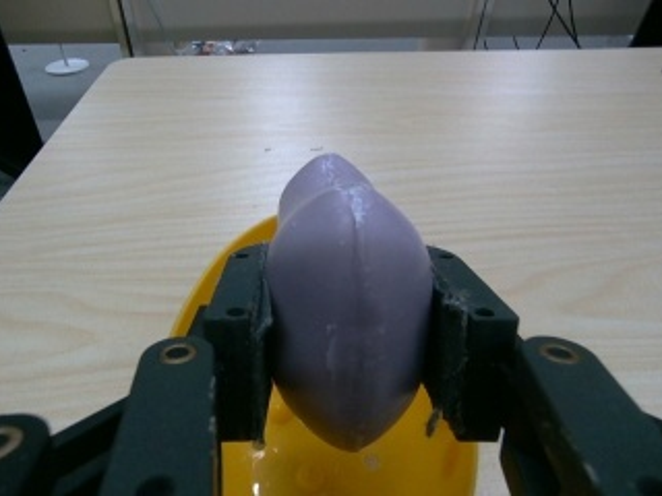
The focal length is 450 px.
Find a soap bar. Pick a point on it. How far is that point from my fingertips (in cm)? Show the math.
Where the fingertips would meet: at (342, 277), depth ≈ 11.4 cm
Soap bar: at (348, 267), depth ≈ 7.4 cm
Ahead = object depth - fingertip depth = 7.4 - 11.4 = -4.0 cm
Right of the fingertips ≈ -0.2 cm
Down from the fingertips ≈ -0.4 cm
Distance = sqrt(ahead^2 + right^2 + down^2) = sqrt((-4.0)^2 + (-0.2)^2 + (-0.4)^2) = 4.0 cm
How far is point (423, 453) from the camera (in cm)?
14.1
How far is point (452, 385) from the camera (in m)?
0.075
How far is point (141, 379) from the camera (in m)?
0.063
